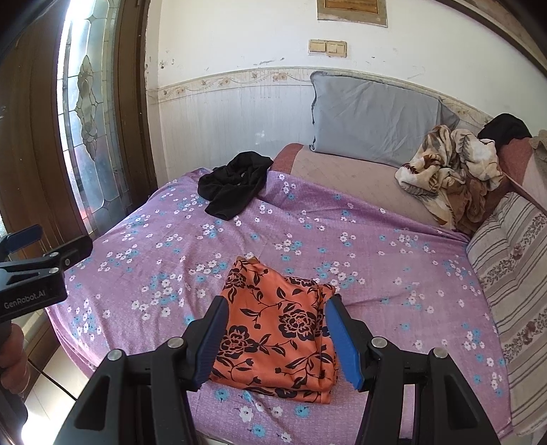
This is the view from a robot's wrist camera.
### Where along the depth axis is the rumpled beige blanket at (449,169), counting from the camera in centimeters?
61.0

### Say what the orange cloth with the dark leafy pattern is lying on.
On the purple floral bedsheet

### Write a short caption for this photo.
Robot gripper facing a bed with scattered clothes

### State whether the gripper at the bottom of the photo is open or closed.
The gripper is open, with its two fingers apart.

